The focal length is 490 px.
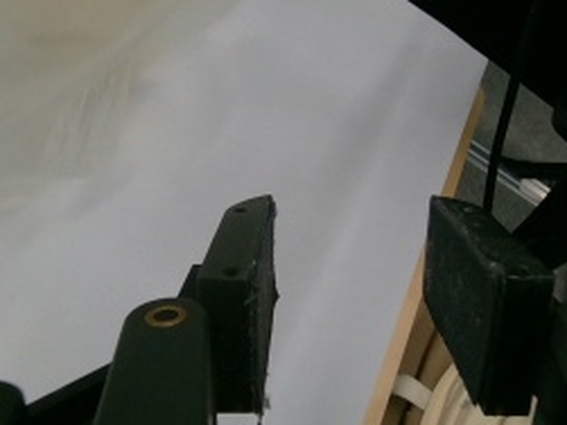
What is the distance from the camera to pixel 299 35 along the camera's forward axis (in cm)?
41.7

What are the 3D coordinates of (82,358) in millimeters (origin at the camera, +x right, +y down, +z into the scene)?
(-108, 79, 265)

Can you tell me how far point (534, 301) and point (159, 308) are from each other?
5.7 cm

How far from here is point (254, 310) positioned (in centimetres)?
8.0

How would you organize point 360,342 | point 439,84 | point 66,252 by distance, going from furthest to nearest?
point 439,84, point 360,342, point 66,252

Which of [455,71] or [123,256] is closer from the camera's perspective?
[123,256]

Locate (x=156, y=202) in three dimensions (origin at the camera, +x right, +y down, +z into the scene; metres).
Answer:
(-0.080, -0.006, 0.316)

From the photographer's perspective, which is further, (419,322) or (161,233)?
(419,322)

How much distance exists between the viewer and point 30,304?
267 mm

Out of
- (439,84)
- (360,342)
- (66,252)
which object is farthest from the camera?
(439,84)

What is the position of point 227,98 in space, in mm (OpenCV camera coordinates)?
(-41, -84, 367)

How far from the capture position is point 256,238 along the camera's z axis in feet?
0.30

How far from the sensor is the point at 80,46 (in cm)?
34.3

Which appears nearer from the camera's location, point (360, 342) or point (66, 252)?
point (66, 252)

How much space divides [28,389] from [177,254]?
10.7 cm

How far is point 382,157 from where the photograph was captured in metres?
0.40

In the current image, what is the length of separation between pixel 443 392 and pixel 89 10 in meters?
0.37

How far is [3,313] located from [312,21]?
325mm

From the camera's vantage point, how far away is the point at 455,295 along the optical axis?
0.298 feet

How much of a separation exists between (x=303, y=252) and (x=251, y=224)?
0.24 m

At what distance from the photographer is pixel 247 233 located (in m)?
0.09

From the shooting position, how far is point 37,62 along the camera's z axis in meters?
0.33

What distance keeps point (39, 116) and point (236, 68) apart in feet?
0.47
